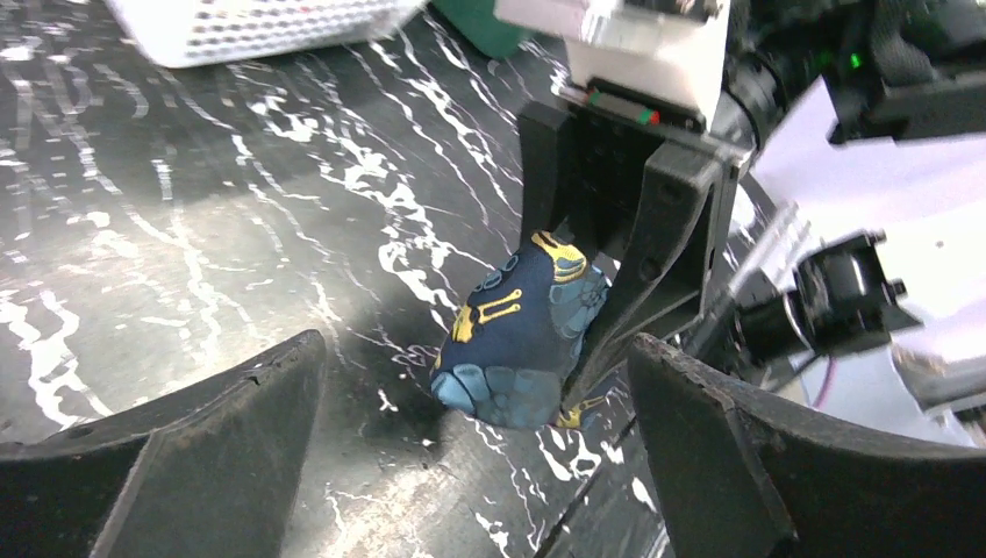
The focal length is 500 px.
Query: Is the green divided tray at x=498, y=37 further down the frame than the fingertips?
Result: no
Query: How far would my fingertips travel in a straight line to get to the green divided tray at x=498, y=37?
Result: 402 mm
